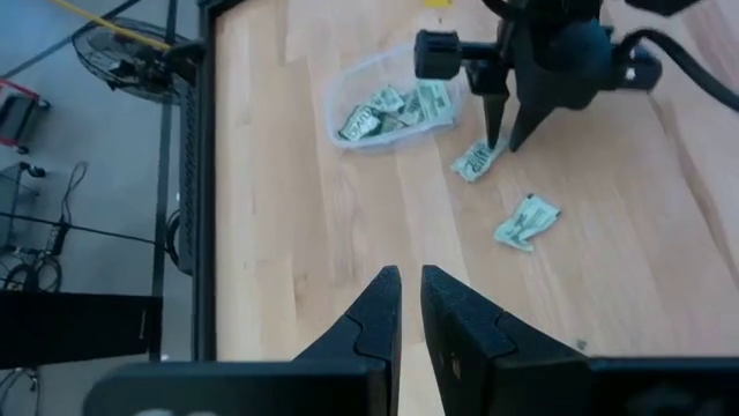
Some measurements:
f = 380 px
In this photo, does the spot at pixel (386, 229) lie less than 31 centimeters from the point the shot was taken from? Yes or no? No
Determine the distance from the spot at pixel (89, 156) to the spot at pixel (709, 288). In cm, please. ~270.4 centimeters
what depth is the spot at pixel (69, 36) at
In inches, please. ~103.9 inches
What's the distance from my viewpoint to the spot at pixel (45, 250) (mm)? ~2066 millimeters
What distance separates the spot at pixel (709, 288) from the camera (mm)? ~275 millimeters
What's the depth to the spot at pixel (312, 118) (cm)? ~46.8 centimeters
